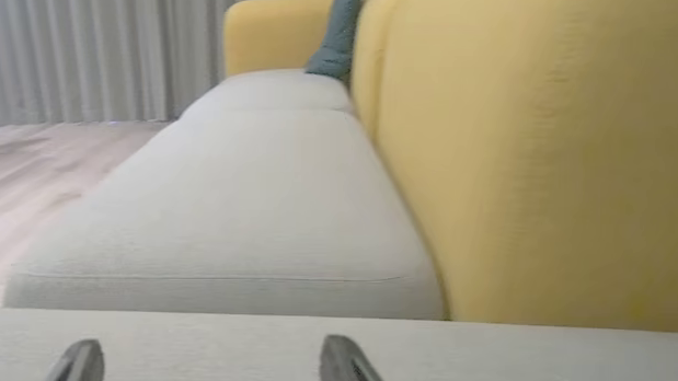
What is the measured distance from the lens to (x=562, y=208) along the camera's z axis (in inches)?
21.94

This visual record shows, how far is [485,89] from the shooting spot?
2.120 ft

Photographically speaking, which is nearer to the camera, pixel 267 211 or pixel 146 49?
pixel 267 211

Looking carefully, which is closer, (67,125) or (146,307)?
(146,307)

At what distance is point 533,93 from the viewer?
55.6 cm

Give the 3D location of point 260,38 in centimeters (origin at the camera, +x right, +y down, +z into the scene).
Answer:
(-39.4, -73.0, 282.6)

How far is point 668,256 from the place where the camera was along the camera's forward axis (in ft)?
1.84

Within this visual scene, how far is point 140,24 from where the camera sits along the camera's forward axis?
357.2cm

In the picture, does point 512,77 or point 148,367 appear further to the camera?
point 512,77

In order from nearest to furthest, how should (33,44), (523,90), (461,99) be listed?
(523,90) → (461,99) → (33,44)

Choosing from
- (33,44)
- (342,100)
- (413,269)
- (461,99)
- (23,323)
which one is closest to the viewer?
(23,323)

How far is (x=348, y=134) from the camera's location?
1.31 meters

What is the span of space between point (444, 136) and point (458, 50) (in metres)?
0.10

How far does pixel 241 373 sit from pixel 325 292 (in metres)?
0.27

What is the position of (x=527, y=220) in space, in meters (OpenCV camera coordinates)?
(0.174, 0.033, 0.572)

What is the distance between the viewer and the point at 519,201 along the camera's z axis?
573 mm

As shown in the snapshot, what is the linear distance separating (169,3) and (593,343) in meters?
3.64

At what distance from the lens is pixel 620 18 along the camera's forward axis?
52.3 centimetres

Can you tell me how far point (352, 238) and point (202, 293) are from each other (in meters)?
0.20

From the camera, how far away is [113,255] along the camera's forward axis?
63.5cm

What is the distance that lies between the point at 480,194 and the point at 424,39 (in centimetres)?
48.8

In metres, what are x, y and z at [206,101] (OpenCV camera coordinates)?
(-0.465, -0.317, 1.961)

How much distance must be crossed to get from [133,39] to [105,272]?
3357mm
